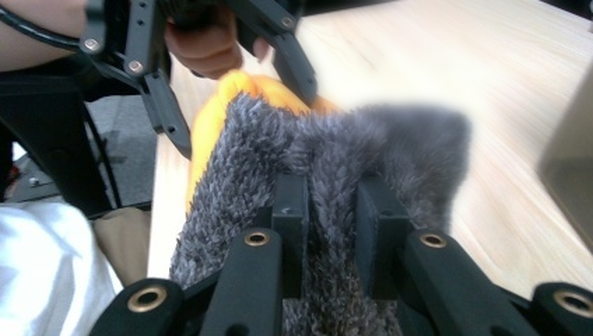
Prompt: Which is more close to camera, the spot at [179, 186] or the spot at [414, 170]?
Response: The spot at [414, 170].

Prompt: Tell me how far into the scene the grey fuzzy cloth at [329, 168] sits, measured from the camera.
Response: ~8.9 cm.

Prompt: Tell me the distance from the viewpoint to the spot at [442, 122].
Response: ~10.3 cm.

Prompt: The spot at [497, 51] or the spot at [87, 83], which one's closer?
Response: The spot at [87, 83].

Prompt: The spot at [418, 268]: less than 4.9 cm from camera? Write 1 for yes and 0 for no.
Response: 0

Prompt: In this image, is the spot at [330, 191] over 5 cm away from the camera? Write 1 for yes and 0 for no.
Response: 1

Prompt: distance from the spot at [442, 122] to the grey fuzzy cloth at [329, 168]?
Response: ~4.6 cm.

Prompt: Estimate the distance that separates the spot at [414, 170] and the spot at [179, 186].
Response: ~22.0 cm.

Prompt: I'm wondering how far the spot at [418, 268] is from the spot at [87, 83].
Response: ~39.0 cm.

